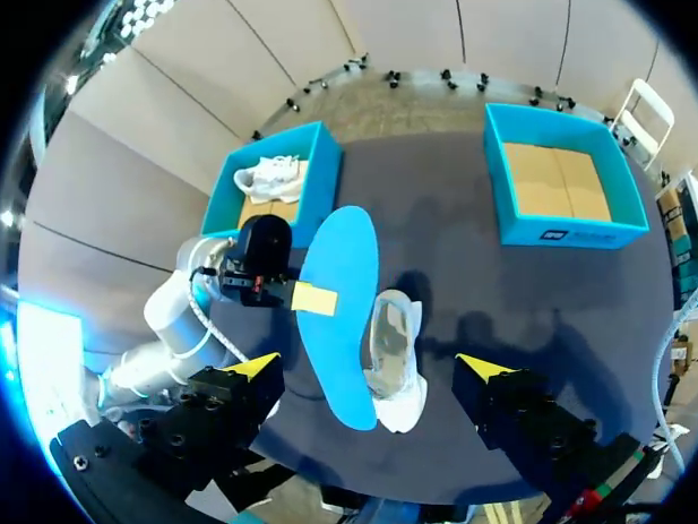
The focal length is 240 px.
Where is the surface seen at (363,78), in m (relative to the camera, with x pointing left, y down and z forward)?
(-0.104, -1.893, 1.924)

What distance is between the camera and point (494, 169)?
427mm

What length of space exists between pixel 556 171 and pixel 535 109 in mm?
176

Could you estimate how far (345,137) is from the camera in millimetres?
1737

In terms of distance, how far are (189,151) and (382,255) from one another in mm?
1824

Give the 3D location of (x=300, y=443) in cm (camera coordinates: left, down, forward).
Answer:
(14.1, 47.4, 48.9)

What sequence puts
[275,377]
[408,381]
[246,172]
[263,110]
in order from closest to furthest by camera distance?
[275,377] < [408,381] < [246,172] < [263,110]

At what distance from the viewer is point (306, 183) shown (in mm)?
491

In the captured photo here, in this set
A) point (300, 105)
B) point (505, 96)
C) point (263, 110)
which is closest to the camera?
point (505, 96)

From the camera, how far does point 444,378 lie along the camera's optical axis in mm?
415

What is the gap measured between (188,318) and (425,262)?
46.4cm

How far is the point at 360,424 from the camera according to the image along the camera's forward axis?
0.24 m

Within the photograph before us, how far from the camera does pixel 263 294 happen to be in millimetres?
243

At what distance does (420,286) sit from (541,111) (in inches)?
20.51

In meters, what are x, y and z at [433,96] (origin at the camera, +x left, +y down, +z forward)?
(-0.668, -1.392, 1.548)

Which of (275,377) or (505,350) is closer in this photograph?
(275,377)

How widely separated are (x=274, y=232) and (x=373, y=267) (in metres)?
0.14

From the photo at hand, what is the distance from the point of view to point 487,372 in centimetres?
8.5

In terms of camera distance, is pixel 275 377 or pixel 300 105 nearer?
pixel 275 377

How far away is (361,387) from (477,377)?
15.7 centimetres

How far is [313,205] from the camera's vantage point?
52.7cm

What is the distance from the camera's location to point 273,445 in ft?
1.69

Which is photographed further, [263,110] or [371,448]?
[263,110]
